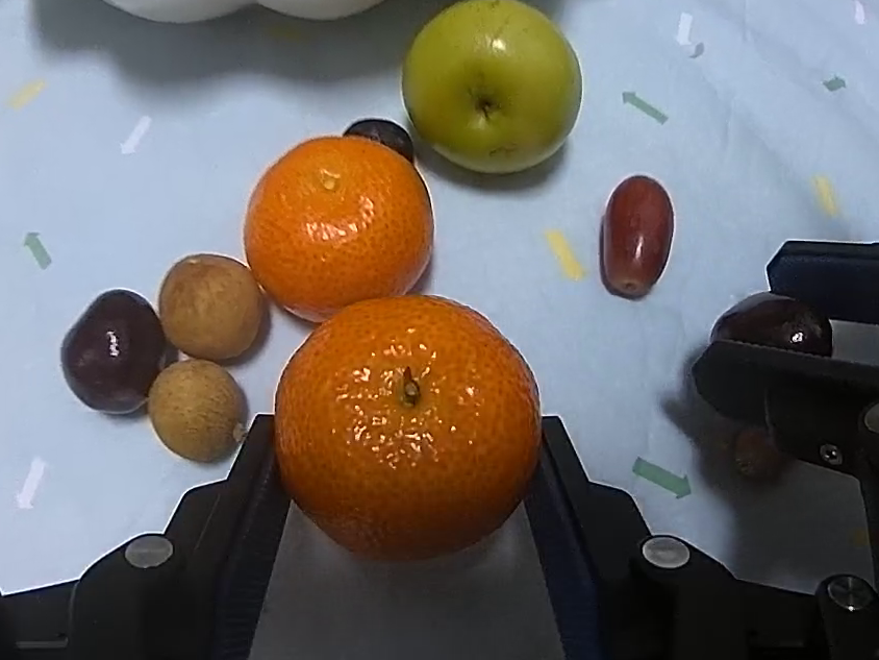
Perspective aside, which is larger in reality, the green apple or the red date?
The green apple

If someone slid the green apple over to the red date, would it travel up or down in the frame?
Down

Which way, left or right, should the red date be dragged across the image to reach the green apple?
Left

